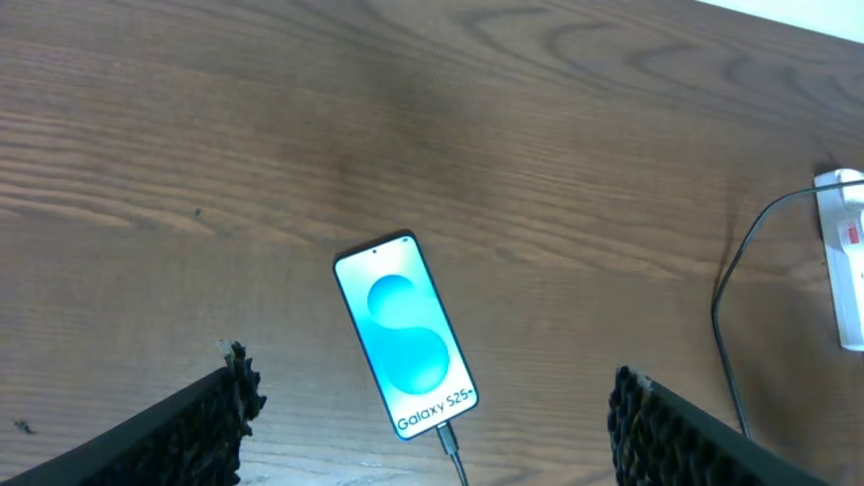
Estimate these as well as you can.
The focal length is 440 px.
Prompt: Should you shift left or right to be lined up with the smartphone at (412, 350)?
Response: Left.

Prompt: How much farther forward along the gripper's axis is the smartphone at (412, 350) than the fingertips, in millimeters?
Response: Roughly 218 mm ahead of the tips.

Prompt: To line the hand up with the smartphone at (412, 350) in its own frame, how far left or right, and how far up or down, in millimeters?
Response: Shift 19 mm left and 169 mm down.

